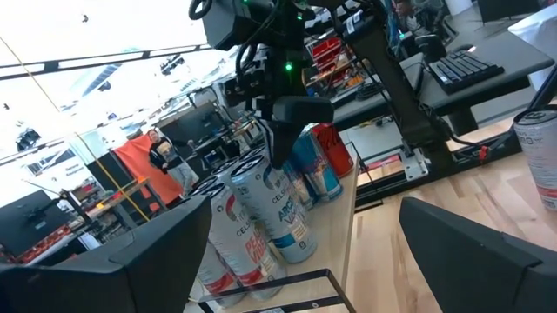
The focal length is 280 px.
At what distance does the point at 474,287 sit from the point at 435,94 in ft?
3.399

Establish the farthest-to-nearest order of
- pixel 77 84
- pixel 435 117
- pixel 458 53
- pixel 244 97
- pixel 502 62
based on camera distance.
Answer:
pixel 77 84
pixel 458 53
pixel 502 62
pixel 435 117
pixel 244 97

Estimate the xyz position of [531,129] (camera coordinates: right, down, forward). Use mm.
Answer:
(345, -40, 384)

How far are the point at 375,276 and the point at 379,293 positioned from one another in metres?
0.040

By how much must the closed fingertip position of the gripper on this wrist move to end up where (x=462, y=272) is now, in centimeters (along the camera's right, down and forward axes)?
(3.9, 1.2, -3.4)

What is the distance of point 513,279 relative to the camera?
0.061m

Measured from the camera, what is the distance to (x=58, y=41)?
307.6 cm

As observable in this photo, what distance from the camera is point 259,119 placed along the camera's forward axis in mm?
382

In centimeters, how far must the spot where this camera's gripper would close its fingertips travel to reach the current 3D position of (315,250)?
32.0

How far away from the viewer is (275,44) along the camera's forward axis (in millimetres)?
340

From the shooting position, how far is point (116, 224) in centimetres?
392.9

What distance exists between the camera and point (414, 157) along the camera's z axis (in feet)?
2.475

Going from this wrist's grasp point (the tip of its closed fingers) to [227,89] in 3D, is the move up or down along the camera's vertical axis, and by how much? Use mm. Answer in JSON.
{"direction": "up", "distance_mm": 101}

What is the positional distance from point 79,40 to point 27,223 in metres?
2.073

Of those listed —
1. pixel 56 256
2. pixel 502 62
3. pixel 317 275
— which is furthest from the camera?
pixel 56 256

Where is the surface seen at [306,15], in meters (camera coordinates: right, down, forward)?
(0.033, -0.185, 0.360)

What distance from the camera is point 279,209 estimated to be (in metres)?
0.387

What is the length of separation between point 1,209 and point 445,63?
11.024 ft

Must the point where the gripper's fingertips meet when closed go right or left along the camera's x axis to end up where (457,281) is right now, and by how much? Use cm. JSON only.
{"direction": "right", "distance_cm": 3.9}

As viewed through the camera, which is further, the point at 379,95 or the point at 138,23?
the point at 138,23

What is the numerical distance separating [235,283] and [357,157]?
0.386 m

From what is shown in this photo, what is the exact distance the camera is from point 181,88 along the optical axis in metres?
4.958

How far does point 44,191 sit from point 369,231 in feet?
11.032

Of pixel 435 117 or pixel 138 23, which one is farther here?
pixel 138 23

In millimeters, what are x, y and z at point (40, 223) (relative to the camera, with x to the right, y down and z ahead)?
(-2238, 596, 2594)

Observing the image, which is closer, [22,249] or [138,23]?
[22,249]

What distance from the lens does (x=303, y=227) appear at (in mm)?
400
